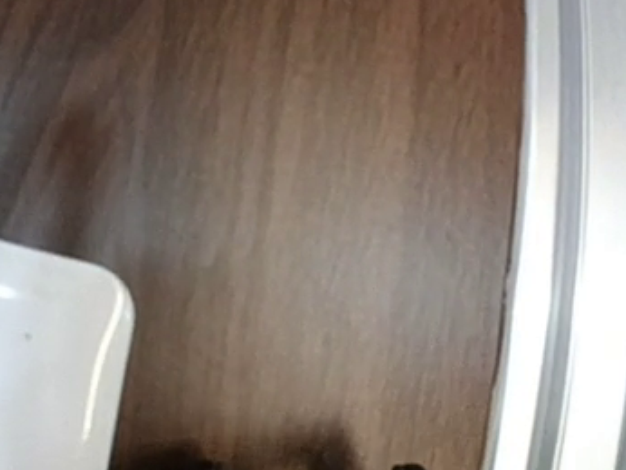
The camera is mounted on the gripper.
Find the distance between the spot at [597, 111] and the spot at [464, 423].
A) 8 centimetres B) 14 centimetres

A) 8 centimetres

I need to know if the spot at [388, 141] is closer than 27 centimetres to the camera.
A) No B) Yes

B) Yes

If I'm looking through this camera, how far away is the spot at [0, 132]?
A) 6 centimetres B) 9 centimetres C) 4 centimetres

B) 9 centimetres

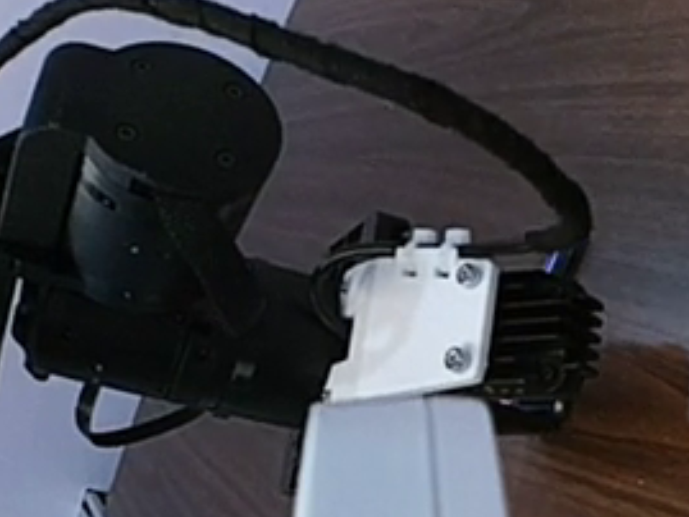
Find the distance between the spot at [201, 126] and the spot at [549, 287].
A) 21 centimetres B) 11 centimetres

B) 11 centimetres

I need to know if the spot at [480, 67] is closer than 30 centimetres to the camera.
A) No B) Yes

A) No

If I'm looking through this camera, how far away is the spot at [39, 182]?
A) 40 centimetres B) 22 centimetres

B) 22 centimetres

